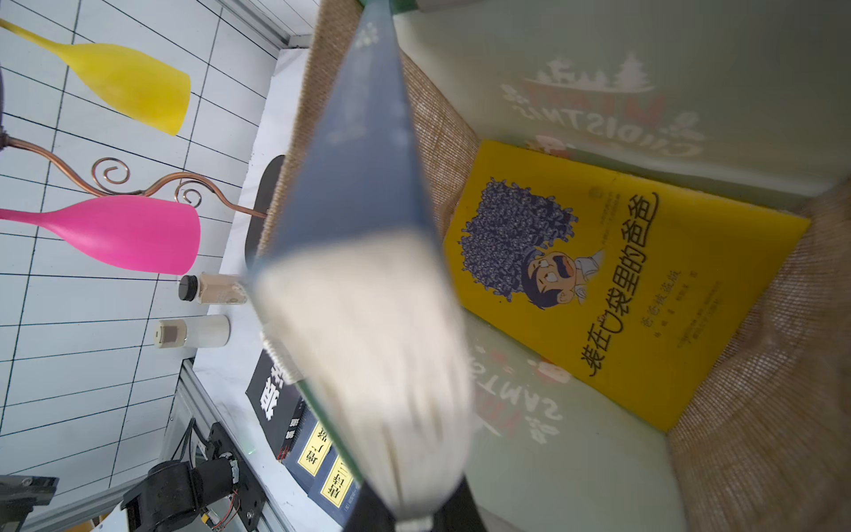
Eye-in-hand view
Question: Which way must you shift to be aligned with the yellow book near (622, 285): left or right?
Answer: right

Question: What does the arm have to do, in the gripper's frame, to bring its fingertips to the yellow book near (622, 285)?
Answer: right by 15.2 cm, then down by 2.2 cm, then forward by 12.9 cm

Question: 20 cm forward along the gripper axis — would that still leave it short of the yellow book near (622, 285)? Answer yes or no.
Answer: no

